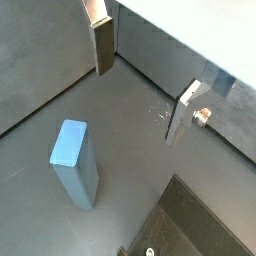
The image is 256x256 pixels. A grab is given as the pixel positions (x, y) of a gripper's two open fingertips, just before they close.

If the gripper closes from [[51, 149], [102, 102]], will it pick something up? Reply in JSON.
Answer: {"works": false, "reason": "slips"}

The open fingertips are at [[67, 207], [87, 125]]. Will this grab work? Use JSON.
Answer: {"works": true}

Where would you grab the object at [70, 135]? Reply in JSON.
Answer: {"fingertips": [[43, 192], [103, 134]]}

